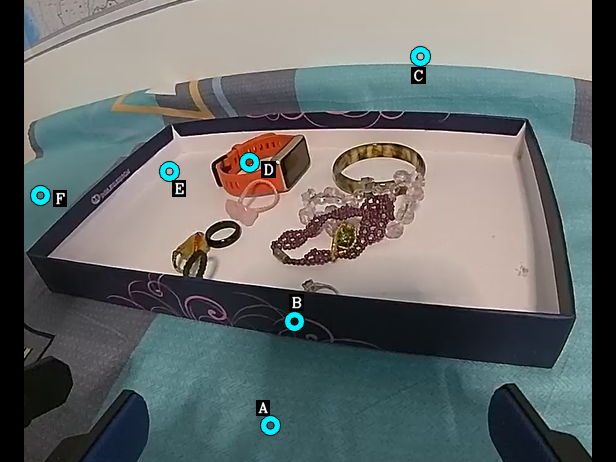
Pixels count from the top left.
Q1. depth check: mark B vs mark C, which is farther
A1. mark C

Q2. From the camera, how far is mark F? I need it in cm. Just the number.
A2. 38.8

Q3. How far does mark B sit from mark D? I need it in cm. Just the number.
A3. 18.0

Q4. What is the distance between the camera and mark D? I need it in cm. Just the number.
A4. 32.3

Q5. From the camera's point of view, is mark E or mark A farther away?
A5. mark E

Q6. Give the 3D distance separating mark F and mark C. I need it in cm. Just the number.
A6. 40.7

